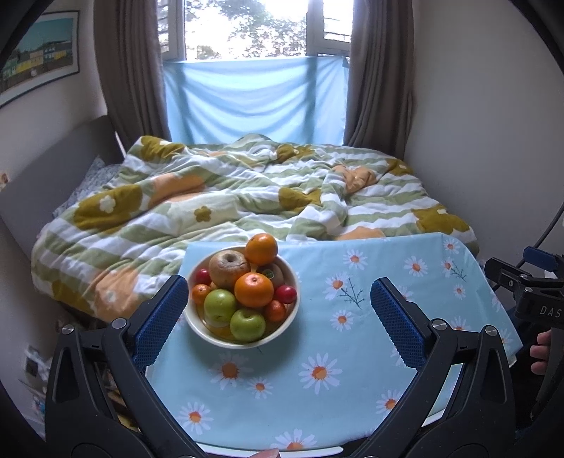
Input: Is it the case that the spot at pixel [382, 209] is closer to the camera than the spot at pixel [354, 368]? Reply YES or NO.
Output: NO
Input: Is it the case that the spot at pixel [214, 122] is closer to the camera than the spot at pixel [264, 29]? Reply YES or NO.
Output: NO
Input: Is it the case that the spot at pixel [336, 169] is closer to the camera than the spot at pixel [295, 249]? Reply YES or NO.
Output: NO
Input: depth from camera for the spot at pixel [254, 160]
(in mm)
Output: about 1098 mm
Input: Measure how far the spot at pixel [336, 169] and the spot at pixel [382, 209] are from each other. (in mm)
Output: about 294 mm
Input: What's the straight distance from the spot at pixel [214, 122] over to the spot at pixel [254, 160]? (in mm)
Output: about 617 mm
